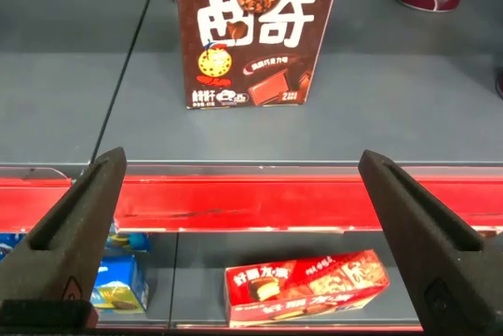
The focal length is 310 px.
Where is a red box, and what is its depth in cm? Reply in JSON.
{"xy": [278, 290], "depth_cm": 45.5}
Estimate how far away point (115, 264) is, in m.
0.439
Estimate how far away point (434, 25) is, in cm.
30.7
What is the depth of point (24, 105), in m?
0.239
